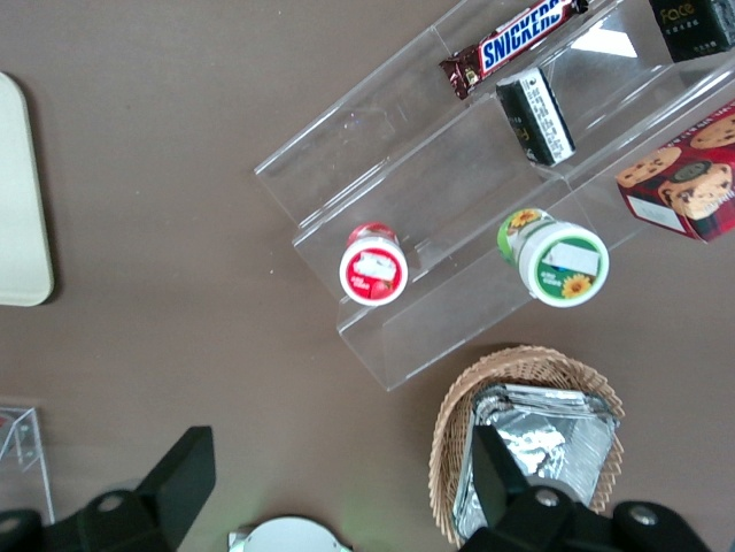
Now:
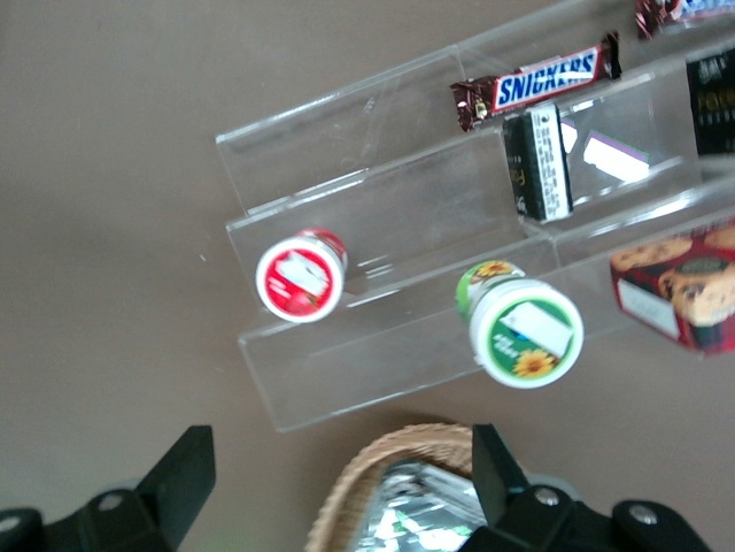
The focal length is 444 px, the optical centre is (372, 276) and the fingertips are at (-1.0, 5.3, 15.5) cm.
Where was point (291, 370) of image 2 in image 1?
[383, 342]
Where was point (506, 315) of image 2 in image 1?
[545, 256]
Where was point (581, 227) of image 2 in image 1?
[586, 160]
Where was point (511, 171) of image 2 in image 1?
[515, 129]
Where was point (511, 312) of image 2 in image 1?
[549, 253]
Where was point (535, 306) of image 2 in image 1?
[566, 244]
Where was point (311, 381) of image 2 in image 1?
[402, 345]
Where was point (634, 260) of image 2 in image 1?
[636, 176]
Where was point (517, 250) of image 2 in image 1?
[537, 194]
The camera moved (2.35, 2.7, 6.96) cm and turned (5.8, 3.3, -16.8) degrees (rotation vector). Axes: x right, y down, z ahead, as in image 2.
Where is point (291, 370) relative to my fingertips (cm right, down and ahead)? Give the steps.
In image 1: (383, 342)
Lens distortion: small
Corrected for the turn = (383, 342) rotated by (-5.8, -3.3, 16.8) degrees = (331, 385)
Disparity in x = 331 - 291 = 40 px
Pixels from centre = 331 - 372 = -41 px
Depth = (focal length * move right - pixels from centre * move ahead) / disparity = (444 * 2.35 - (-41) * 6.96) / 40 = (1043.4 - (-285.36)) / 40 = 1328.76 / 40 = 33.2 cm
Right of the camera = (x - centre x) * depth / focal length = (291 - 372) * 33.2 / 444 = -6.1 cm
Down from the camera = (y - centre y) * depth / focal length = (370 - 276) * 33.2 / 444 = 7.0 cm
From the fingertips = (right, down, depth) - fingertips = (-6.1, 7.0, 33.2) - (-1.0, 5.3, 15.5) = (-5.1, 1.7, 17.7) cm
Between the fingers? no
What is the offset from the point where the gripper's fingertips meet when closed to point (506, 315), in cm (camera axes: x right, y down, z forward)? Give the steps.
In image 1: (545, 256)
Lens distortion: small
Corrected for the turn = (545, 256) rotated by (-5.8, -3.3, 16.8) degrees = (509, 347)
Disparity in y = 347 - 315 = 32 px
Pixels from centre = 347 - 276 = 71 px
Depth = (focal length * move down - pixels from centre * move ahead) / disparity = (444 * 2.7 - 71 * 6.96) / 32 = (1198.8 - 494.16) / 32 = 704.64 / 32 = 22.0 cm
Right of the camera = (x - centre x) * depth / focal length = (506 - 372) * 22.0 / 444 = 6.6 cm
Down from the camera = (y - centre y) * depth / focal length = (315 - 276) * 22.0 / 444 = 1.9 cm
From the fingertips = (right, down, depth) - fingertips = (6.6, 1.9, 22.0) - (-1.0, 5.3, 15.5) = (7.6, -3.4, 6.5) cm
Between the fingers? no
